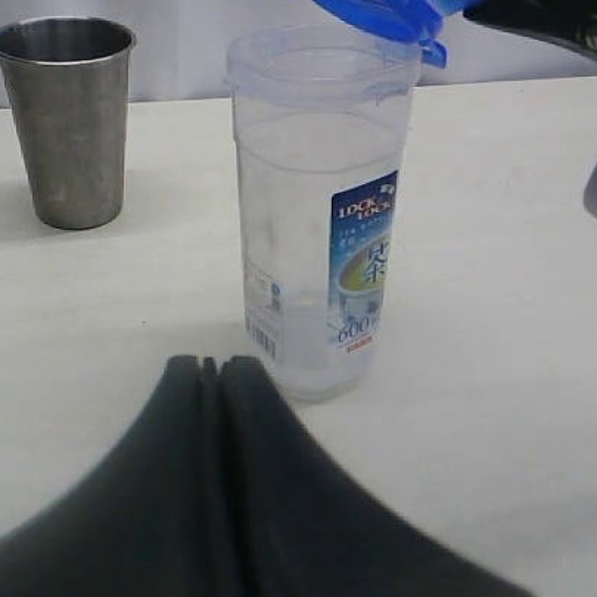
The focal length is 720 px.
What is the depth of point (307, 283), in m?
0.325
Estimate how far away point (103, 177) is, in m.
0.477
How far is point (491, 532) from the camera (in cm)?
30.7
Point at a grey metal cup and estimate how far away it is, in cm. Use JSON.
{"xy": [62, 65], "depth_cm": 41.5}
